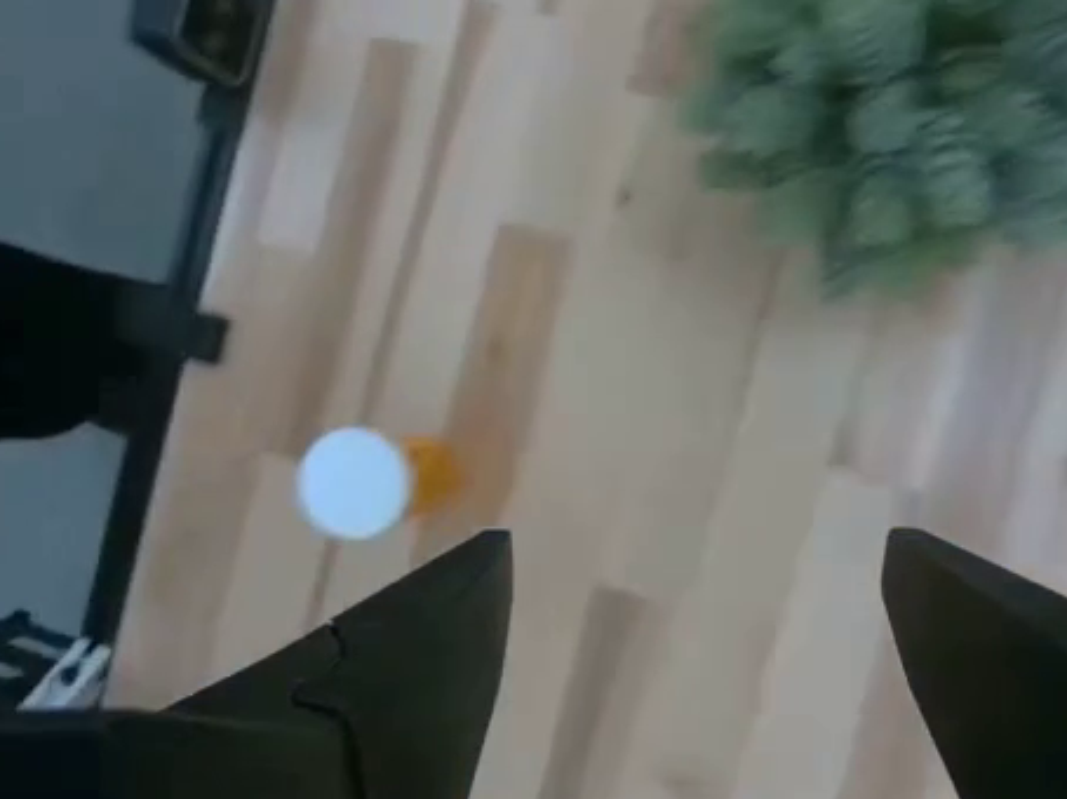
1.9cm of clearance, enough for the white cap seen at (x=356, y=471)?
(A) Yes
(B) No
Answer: B
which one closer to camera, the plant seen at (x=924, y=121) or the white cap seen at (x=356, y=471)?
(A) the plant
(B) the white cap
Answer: A
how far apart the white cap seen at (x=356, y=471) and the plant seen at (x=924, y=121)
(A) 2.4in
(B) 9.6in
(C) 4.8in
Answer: B
